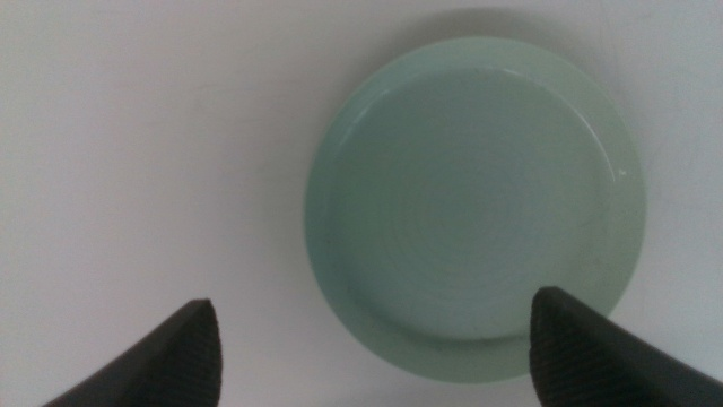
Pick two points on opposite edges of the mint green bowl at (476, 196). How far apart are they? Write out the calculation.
Physical size ≈ 19.4 cm
Edges: (333, 307), (612, 106)
Size in pixels = √((612 − 333)² + (307 − 106)²) = 344 px
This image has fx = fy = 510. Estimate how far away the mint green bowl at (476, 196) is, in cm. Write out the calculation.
Depth = focal length × physical size ÷ size in pixels = 510 × 19.4 ÷ 344 = 28.8 cm
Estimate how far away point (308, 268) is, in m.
0.288
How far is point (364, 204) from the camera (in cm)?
28.7
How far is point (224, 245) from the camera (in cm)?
28.5
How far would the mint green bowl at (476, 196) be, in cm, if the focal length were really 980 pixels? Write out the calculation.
Depth = focal length × physical size ÷ size in pixels = 980 × 19.4 ÷ 344 = 55.3 cm
